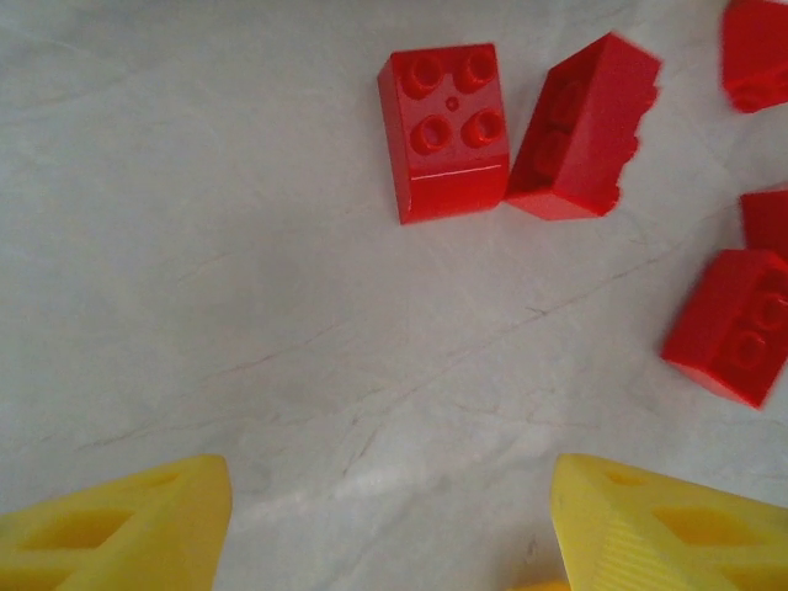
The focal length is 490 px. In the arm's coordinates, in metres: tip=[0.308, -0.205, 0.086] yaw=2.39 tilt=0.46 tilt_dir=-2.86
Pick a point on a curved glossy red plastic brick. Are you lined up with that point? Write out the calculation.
Curved glossy red plastic brick: pixel (727, 341)
Where the gripper would land: (338, 391)
Offset right in the image ≈ 0.132 m
Offset up in the image ≈ 0.014 m
Image right, in the arm's axes = (cos(yaw), sin(yaw)) = (cos(2.39), sin(2.39)) = (-0.731, 0.683)
Image up, in the arm's axes = (-sin(yaw), cos(yaw)) = (-0.683, -0.731)
Move = offset right × image right + offset up × image up = 0.132 × (-0.731, 0.683) + 0.014 × (-0.683, -0.731) = (-0.106, 0.080) m
Goal = tip + move = (0.308, -0.205) + (-0.106, 0.080) = (0.202, -0.125) m
Distance to move = √((-0.106)² + 0.080²) = 0.133 m
Lined up (within 0.02 m)? 0.133 ≥ 0.02, so no
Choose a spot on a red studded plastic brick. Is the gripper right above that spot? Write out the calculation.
Red studded plastic brick: pixel (441, 104)
Where the gripper would land: (338, 391)
Offset right in the image ≈ 0.026 m
Offset up in the image ≈ 0.086 m
Image right, in the arm's axes = (cos(yaw), sin(yaw)) = (cos(2.39), sin(2.39)) = (-0.731, 0.683)
Image up, in the arm's axes = (-sin(yaw), cos(yaw)) = (-0.683, -0.731)
Move = offset right × image right + offset up × image up = 0.026 × (-0.731, 0.683) + 0.086 × (-0.683, -0.731) = (-0.078, -0.045) m
Goal = tip + move = (0.308, -0.205) + (-0.078, -0.045) = (0.230, -0.250) m
Distance to move = √((-0.078)² + (-0.045)²) = 0.090 m
Lined up (within 0.02 m)? 0.090 ≥ 0.02, so no
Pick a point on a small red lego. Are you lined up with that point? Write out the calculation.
Small red lego: pixel (765, 208)
Where the gripper would land: (338, 391)
Offset right in the image ≈ 0.156 m
Offset up in the image ≈ 0.061 m
Image right, in the arm's axes = (cos(yaw), sin(yaw)) = (cos(2.39), sin(2.39)) = (-0.731, 0.683)
Image up, in the arm's axes = (-sin(yaw), cos(yaw)) = (-0.683, -0.731)
Move = offset right × image right + offset up × image up = 0.156 × (-0.731, 0.683) + 0.061 × (-0.683, -0.731) = (-0.156, 0.062) m
Goal = tip + move = (0.308, -0.205) + (-0.156, 0.062) = (0.152, -0.143) m
Distance to move = √((-0.156)² + 0.062²) = 0.168 m
Lined up (within 0.02 m)? 0.168 ≥ 0.02, so no
